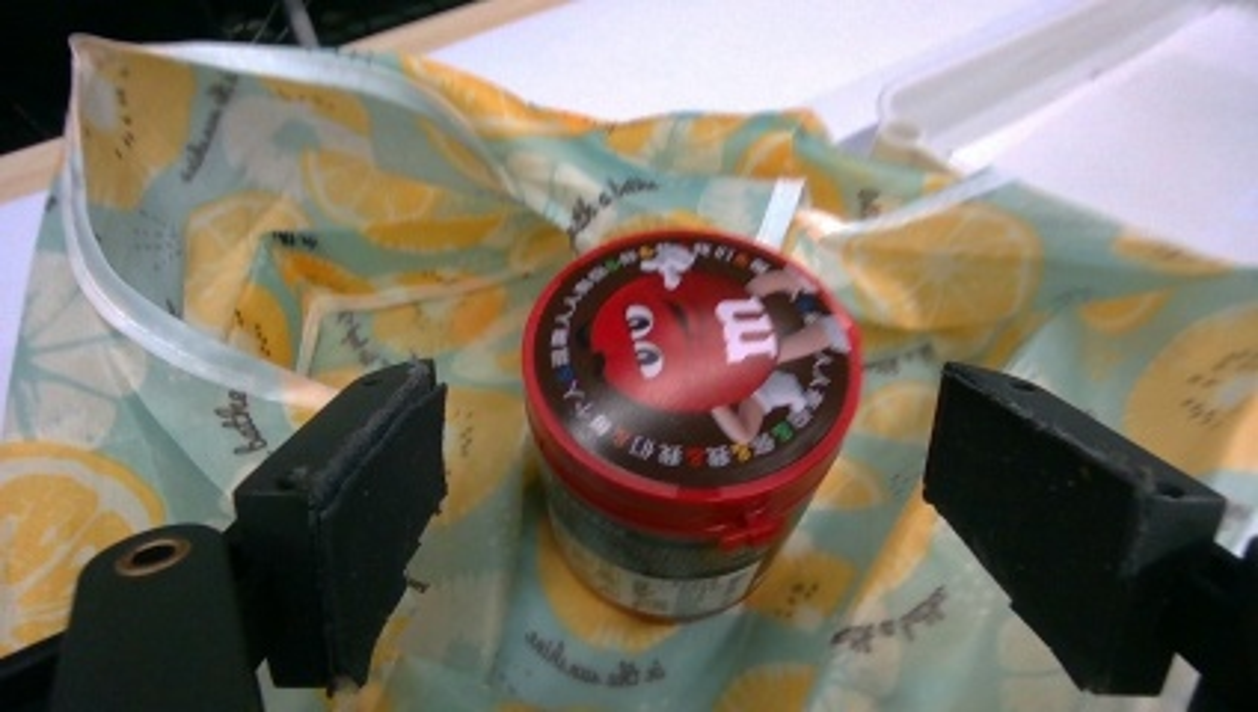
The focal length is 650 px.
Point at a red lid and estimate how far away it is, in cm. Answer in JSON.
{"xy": [692, 348], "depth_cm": 11.9}
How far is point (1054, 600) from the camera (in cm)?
7.5
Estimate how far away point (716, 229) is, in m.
0.161
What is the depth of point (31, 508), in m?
0.103
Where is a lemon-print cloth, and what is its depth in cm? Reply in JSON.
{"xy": [324, 209], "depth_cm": 19.5}
